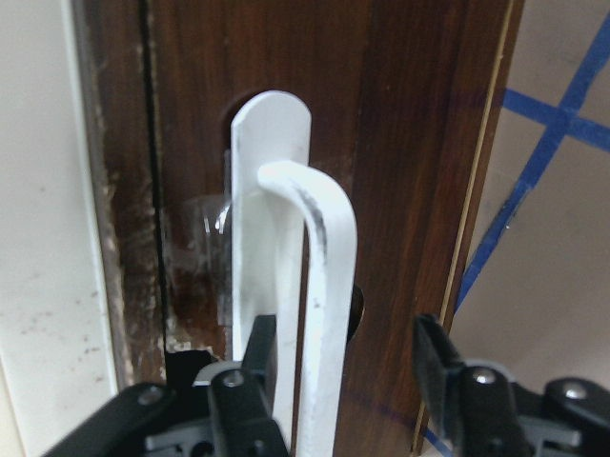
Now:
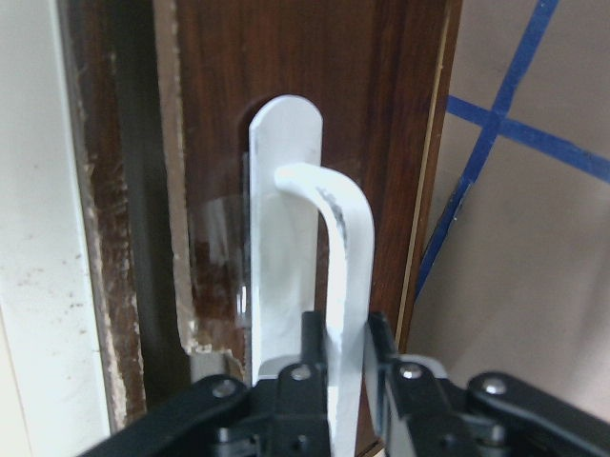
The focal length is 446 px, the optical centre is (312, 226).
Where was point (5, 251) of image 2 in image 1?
[5, 295]
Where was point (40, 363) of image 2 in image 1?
[50, 419]
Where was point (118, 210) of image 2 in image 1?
[144, 240]
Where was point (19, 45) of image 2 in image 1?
[18, 34]
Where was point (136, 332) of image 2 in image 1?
[163, 378]
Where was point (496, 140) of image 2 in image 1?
[562, 141]
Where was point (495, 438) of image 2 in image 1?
on the gripper
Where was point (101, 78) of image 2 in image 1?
[124, 77]
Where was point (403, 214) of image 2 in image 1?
[450, 222]
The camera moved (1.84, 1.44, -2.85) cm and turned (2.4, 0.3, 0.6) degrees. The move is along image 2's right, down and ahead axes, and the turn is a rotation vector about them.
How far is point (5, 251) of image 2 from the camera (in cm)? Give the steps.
Match in image 1: (5, 295)
Lens distortion: small
With the camera's turn undone = (5, 295) rotated by (-2.4, -0.3, -0.6) degrees = (0, 318)
Disparity in y = 318 - 251 = 67 px
Pixels from centre = 318 - 226 = 92 px
Depth = (focal length · move down - pixels from centre · move ahead) / disparity = (446 · 1.44 - 92 · (-2.85)) / 67 = (642.24 - (-262.2)) / 67 = 904.44 / 67 = 13.5 cm
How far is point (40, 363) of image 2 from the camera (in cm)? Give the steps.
Match in image 1: (50, 419)
Lens distortion: small
With the camera's turn undone = (50, 419) rotated by (-2.4, -0.3, -0.6) degrees = (44, 445)
Disparity in y = 445 - 363 = 82 px
Pixels from centre = 445 - 226 = 219 px
Depth = (focal length · move down - pixels from centre · move ahead) / disparity = (446 · 1.44 - 219 · (-2.85)) / 82 = (642.24 - (-624.15)) / 82 = 1266.39 / 82 = 15.4 cm
